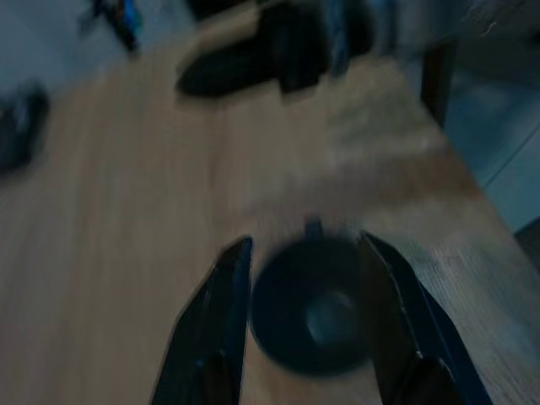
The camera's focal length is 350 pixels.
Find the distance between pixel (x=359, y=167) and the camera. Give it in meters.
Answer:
0.340
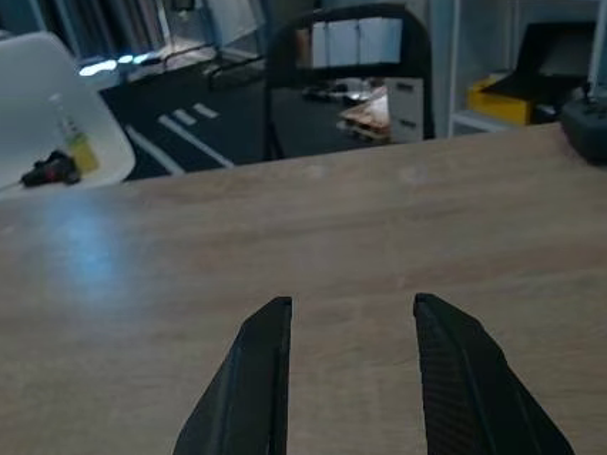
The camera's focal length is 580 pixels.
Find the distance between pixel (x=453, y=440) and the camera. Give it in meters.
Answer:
0.080
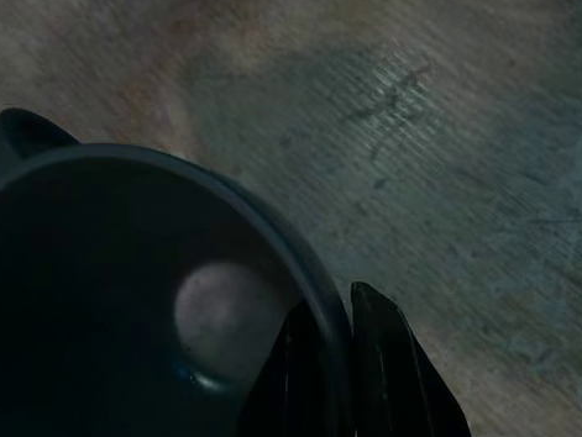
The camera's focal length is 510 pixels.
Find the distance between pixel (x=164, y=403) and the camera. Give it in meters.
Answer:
0.143
